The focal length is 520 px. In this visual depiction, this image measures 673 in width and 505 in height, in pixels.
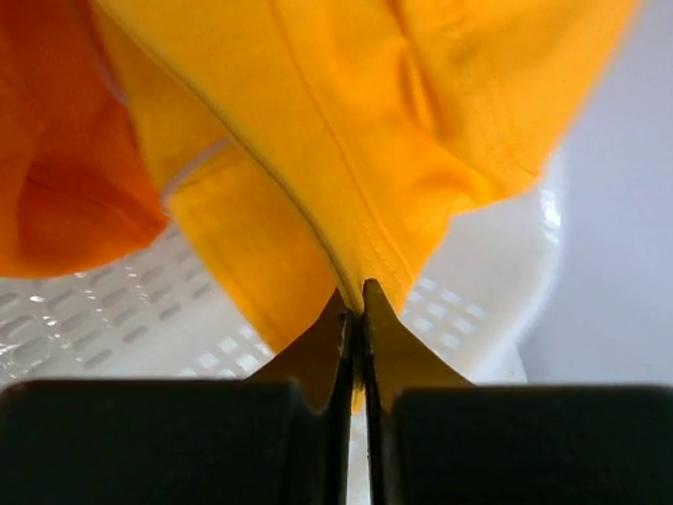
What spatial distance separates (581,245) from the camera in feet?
1.172

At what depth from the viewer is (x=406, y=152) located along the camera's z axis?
174mm

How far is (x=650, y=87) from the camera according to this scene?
251 millimetres

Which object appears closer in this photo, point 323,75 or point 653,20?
point 323,75

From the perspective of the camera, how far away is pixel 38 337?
181 millimetres

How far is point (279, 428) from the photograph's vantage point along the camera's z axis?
0.036 m

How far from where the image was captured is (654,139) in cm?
26.7

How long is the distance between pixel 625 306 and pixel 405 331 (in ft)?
1.067

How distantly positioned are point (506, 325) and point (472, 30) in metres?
0.113

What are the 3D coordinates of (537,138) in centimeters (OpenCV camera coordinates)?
(7.4, -4.2, 18.6)

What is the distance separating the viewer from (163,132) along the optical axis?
15.9 centimetres

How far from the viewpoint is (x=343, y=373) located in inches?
3.42

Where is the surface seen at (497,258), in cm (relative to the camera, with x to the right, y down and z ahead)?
(7.1, 0.2, 22.7)

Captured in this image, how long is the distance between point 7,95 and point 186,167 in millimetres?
50

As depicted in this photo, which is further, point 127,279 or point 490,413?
point 127,279

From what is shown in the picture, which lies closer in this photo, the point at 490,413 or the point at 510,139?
the point at 490,413

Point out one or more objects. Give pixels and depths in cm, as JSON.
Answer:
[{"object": "yellow hat", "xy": [373, 67], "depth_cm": 16.4}]

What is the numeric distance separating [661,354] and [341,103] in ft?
1.120
